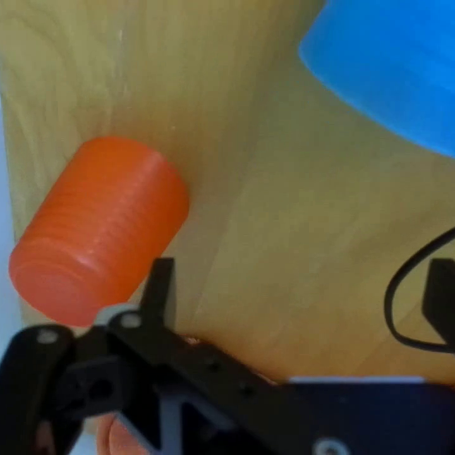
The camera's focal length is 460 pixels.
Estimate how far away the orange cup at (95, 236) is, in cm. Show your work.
Real span ≈ 10.3 cm
Edges: (42, 312), (155, 151)
Apparent span = √((155 - 42)² + (312 - 151)²) = 197 px
Depth = focal length · real span / apparent span = 460 · 10.3 / 197 = 24.1 cm
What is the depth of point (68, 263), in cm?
20.5
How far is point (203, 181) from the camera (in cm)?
26.2
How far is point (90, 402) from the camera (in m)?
0.114
